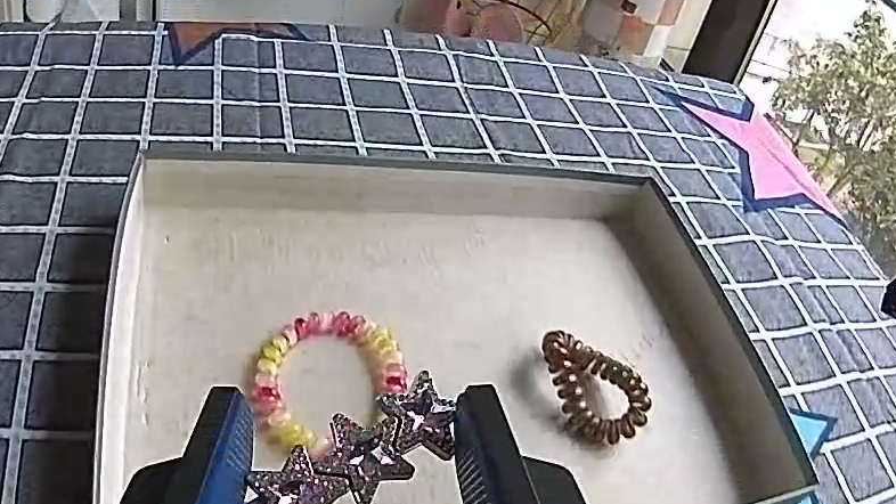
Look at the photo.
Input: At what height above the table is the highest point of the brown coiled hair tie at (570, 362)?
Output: 2.2cm
